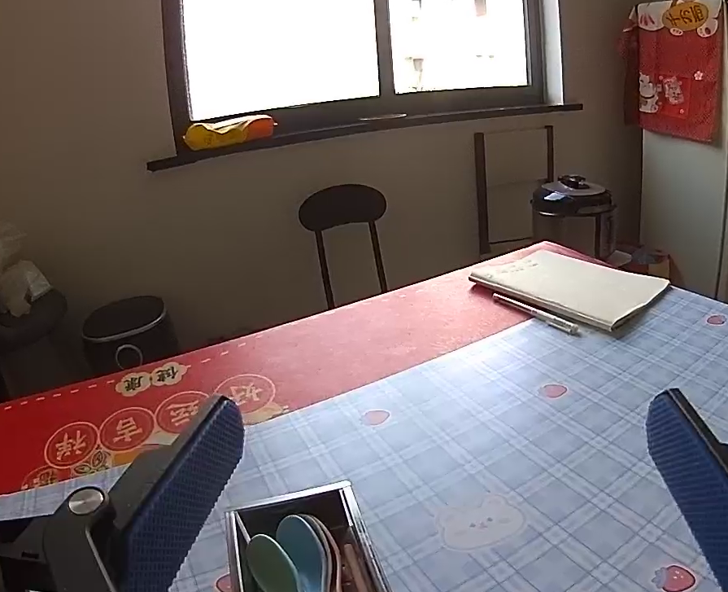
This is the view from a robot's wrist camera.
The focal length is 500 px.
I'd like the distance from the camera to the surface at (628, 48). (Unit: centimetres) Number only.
164.7
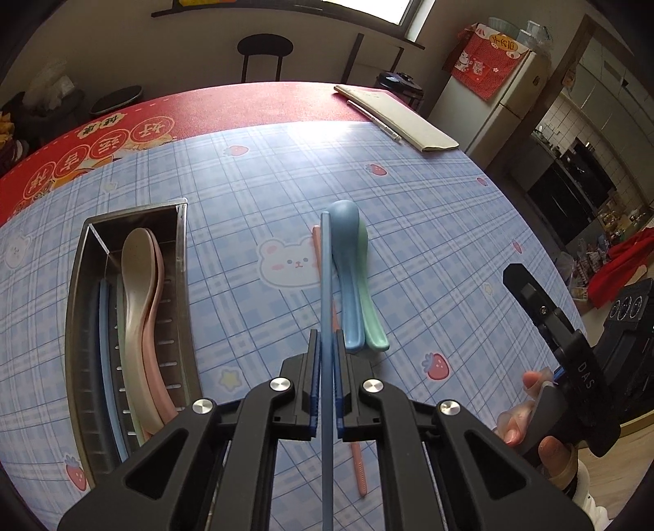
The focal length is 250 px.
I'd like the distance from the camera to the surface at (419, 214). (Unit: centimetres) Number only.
28.8
